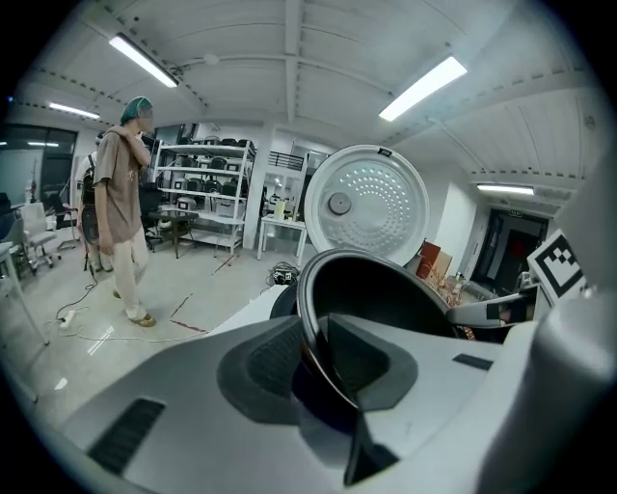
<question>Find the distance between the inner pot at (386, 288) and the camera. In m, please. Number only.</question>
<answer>0.18</answer>
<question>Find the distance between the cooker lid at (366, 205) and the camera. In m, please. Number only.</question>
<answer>0.28</answer>
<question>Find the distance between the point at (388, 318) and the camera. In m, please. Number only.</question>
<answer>0.17</answer>
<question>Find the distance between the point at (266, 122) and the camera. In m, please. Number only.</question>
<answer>2.26</answer>
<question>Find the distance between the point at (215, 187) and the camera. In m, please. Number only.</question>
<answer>2.23</answer>
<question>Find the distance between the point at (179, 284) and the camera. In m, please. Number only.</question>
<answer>1.29</answer>
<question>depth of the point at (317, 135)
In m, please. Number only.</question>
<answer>2.52</answer>
